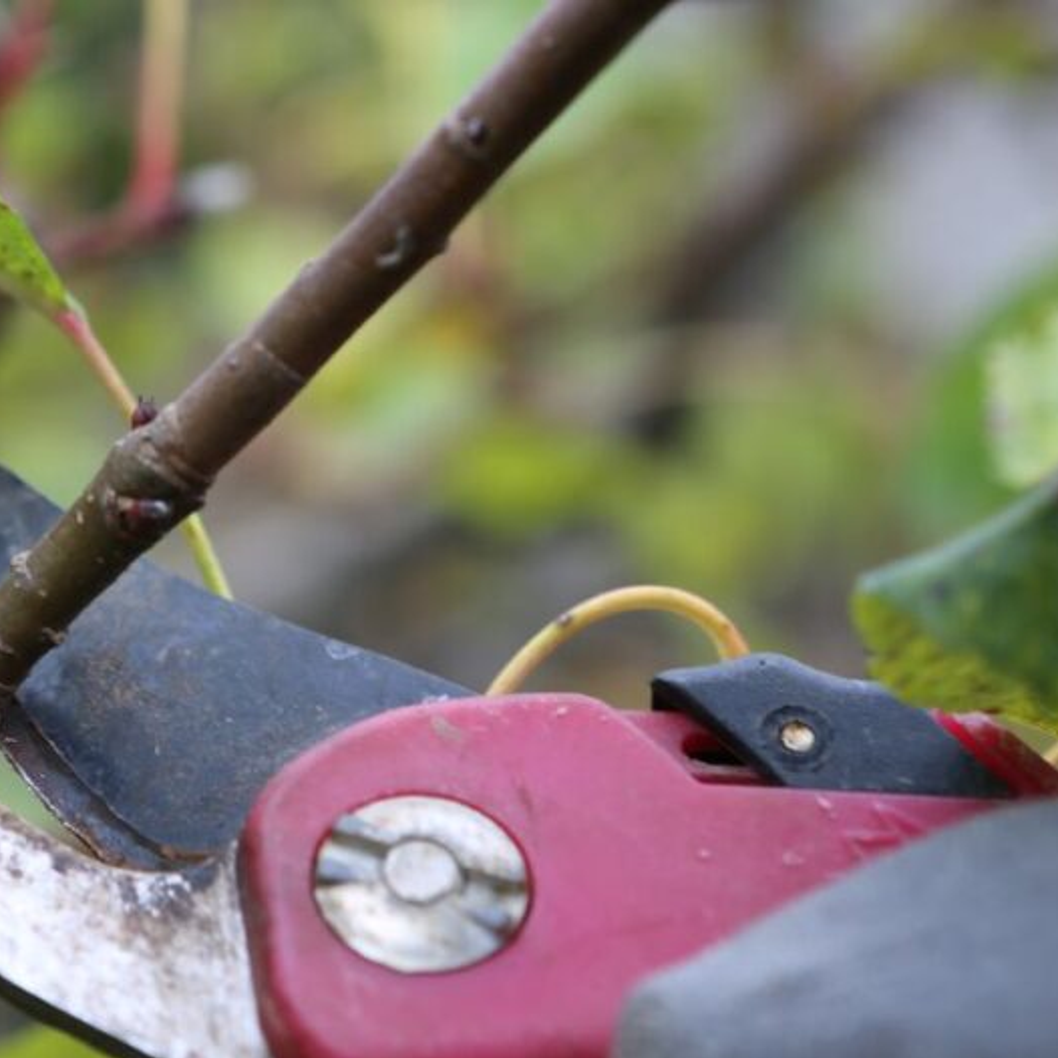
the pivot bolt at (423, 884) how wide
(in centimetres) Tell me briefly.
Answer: The pivot bolt at (423, 884) measures 2.0 centimetres across.
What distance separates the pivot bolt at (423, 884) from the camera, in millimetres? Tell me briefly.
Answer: The pivot bolt at (423, 884) lies at roughly 306 millimetres from the camera.
